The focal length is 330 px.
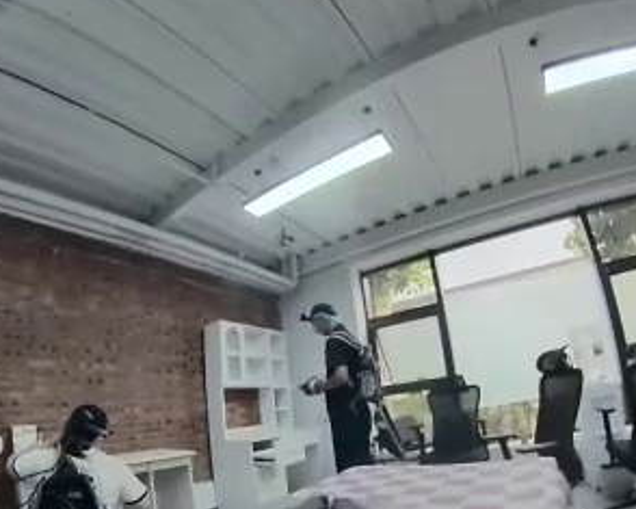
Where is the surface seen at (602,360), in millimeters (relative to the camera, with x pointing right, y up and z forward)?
(2333, -734, 2011)

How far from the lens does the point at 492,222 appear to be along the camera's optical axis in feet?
10.716

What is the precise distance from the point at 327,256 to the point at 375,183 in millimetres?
1320

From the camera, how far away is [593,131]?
238.6 cm

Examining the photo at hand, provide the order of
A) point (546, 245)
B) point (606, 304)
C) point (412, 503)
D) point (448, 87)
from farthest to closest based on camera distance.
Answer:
point (546, 245) → point (606, 304) → point (448, 87) → point (412, 503)

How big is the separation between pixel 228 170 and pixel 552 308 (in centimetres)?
328.8

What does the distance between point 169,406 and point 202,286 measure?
4.356 ft

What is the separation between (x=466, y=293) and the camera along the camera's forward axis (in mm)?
3410

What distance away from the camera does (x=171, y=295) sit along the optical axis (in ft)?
10.232

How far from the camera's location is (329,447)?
329.4 centimetres

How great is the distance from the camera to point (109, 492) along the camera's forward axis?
104.2 cm

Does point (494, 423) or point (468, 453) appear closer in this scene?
point (468, 453)

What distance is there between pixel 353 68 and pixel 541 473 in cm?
225.6

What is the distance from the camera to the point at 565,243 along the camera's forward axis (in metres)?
2.976

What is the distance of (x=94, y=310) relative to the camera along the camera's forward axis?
2.439 meters

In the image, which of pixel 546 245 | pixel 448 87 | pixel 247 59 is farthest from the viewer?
pixel 546 245

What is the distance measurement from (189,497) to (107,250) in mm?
2228

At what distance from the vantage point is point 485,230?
3.437 metres

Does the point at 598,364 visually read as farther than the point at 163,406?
No

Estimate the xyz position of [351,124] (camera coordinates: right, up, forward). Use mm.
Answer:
(239, 973, 2437)

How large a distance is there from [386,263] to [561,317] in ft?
6.936

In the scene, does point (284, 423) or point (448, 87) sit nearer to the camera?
point (448, 87)

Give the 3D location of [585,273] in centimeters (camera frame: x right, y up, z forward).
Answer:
(271.5, -5.8, 276.3)
